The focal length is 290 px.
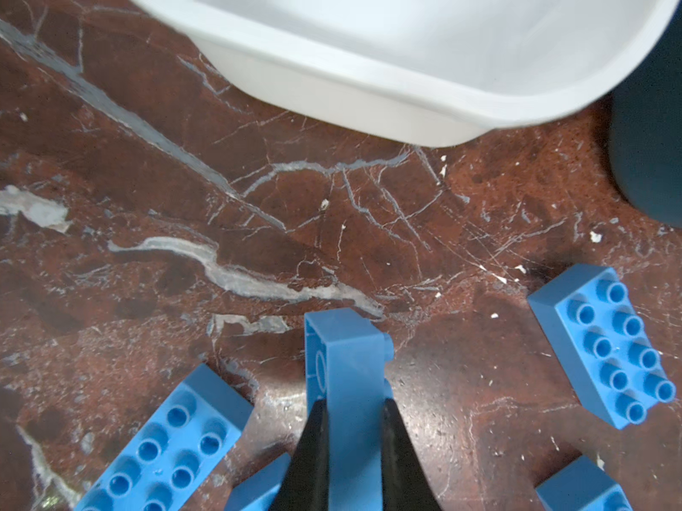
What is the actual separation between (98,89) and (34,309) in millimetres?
95

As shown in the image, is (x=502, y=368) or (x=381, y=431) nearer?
(x=381, y=431)

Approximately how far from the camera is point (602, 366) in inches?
4.87

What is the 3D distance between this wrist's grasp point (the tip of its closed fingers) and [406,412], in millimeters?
58

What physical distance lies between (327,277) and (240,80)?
0.083 metres

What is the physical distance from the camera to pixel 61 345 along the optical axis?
0.440 feet

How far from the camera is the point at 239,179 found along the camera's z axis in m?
0.133

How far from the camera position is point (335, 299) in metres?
0.137

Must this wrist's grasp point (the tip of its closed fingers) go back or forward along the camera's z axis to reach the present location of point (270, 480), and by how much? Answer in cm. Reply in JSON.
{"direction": "forward", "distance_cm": 3.4}

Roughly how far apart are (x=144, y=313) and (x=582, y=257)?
0.213 m

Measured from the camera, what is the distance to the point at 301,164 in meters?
0.134

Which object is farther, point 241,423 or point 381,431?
point 241,423

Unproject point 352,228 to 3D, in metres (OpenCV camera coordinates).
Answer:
(0.006, -0.012, 0.136)

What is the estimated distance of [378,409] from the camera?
0.289 feet

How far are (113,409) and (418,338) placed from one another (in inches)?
5.67

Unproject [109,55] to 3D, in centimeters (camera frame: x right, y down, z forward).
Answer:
(-10.0, -8.2, 12.9)

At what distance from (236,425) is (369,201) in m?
0.106

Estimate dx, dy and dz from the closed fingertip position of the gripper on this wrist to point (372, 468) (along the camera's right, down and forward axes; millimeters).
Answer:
(6, 11, -5)

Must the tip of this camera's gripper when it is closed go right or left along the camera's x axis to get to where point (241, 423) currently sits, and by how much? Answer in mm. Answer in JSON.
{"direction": "left", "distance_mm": 45}

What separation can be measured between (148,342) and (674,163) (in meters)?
0.227

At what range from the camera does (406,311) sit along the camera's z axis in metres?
0.138

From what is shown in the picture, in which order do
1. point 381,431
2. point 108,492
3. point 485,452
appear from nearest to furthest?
point 381,431 → point 108,492 → point 485,452

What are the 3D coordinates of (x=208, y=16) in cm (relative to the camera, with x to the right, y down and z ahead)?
(-3.0, -5.1, 6.7)

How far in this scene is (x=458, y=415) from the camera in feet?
0.463

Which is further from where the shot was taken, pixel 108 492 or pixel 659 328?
pixel 659 328

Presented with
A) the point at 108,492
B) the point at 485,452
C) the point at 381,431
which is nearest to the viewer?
the point at 381,431

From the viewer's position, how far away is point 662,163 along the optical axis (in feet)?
0.348
